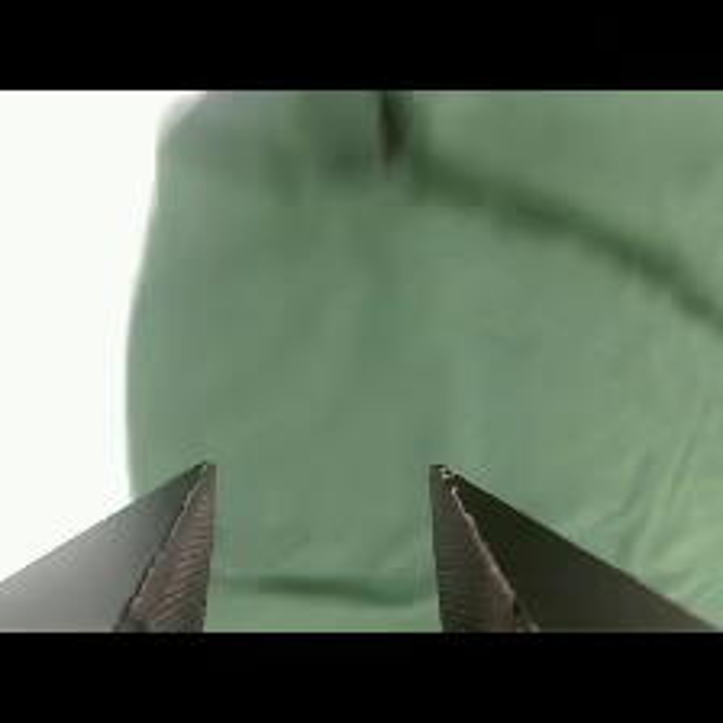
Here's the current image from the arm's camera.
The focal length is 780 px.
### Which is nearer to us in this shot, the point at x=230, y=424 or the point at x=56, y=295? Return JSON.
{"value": "point at x=56, y=295"}

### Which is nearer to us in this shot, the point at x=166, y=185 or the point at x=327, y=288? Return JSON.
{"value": "point at x=166, y=185"}

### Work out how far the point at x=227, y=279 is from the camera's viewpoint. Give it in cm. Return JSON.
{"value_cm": 26.4}

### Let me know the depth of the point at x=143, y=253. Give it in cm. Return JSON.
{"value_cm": 24.9}

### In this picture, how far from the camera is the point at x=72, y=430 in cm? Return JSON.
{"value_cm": 25.6}

